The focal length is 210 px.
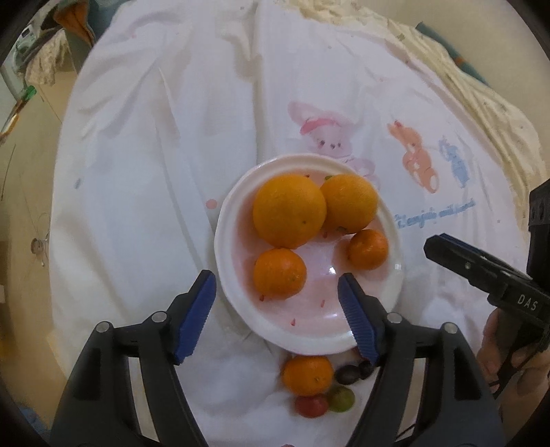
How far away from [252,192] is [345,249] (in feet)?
0.380

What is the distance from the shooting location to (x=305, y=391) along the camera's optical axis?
13.7 cm

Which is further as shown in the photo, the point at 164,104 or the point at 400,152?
the point at 400,152

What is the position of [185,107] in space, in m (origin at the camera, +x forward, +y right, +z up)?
(0.205, -0.106, 0.131)

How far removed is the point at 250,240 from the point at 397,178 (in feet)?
0.720

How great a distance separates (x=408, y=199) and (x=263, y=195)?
209 millimetres

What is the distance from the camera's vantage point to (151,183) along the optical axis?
0.560ft

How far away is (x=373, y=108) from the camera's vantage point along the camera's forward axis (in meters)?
0.299

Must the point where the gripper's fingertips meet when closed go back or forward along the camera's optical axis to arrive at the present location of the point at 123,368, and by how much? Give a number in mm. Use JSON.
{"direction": "back", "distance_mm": 78}

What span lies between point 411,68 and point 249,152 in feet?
2.260

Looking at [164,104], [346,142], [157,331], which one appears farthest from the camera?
[346,142]

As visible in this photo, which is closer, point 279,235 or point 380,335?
point 380,335

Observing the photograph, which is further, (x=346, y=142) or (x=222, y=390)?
(x=346, y=142)

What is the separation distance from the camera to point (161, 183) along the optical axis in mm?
174

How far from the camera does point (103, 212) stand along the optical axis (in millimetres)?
136

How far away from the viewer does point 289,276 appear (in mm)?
159

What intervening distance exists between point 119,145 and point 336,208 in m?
0.224

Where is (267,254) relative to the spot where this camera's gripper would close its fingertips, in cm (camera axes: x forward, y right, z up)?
(3.7, -0.7, 0.8)

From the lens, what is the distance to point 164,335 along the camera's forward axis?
65 millimetres

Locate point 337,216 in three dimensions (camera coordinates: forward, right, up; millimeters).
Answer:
(187, 55, 4)

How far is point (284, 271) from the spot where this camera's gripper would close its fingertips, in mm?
29

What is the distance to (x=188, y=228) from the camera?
17.3cm

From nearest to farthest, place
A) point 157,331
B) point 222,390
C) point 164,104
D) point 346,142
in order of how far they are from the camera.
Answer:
point 157,331
point 222,390
point 164,104
point 346,142

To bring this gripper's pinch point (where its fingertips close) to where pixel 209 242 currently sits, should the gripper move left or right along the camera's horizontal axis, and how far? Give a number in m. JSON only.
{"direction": "left", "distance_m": 0.057}

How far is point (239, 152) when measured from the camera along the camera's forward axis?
0.692 feet

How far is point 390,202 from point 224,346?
250 mm

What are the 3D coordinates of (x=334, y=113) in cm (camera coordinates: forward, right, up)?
(27.2, 8.5, 15.6)
